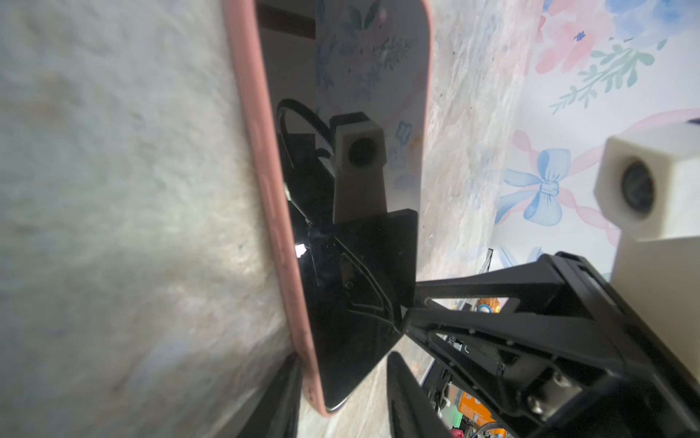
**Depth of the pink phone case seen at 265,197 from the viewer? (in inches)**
2.7

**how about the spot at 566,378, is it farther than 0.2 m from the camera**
no

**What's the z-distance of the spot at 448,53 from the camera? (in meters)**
0.145

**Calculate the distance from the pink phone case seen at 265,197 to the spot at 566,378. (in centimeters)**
13.4

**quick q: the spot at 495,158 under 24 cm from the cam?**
no

